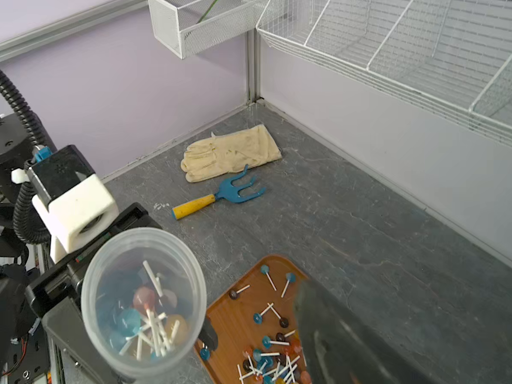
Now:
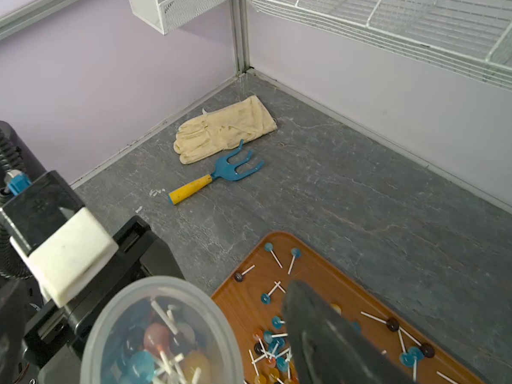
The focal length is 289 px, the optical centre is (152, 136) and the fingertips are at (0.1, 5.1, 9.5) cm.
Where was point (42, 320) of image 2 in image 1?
[49, 278]
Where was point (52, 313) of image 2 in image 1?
[58, 274]
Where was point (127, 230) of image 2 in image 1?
[127, 214]
